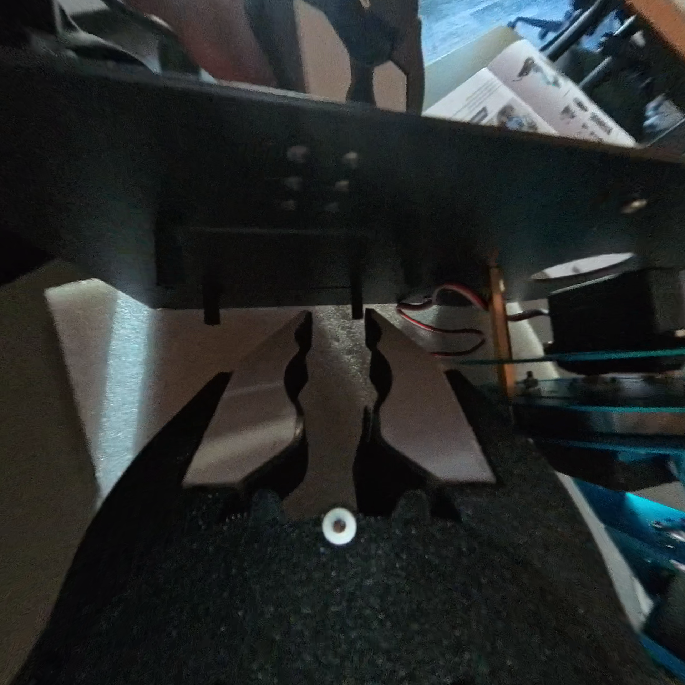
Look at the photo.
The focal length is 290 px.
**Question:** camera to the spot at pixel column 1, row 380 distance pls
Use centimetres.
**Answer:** 11.7 centimetres

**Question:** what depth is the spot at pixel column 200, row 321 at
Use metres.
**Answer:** 0.146 metres

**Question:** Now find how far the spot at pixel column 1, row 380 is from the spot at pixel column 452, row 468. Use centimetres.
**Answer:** 17.2 centimetres

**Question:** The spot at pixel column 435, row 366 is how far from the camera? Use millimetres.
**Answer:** 96 millimetres

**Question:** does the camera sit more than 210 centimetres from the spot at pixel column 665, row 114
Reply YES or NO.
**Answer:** NO

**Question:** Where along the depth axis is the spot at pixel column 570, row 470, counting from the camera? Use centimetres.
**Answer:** 10.9 centimetres

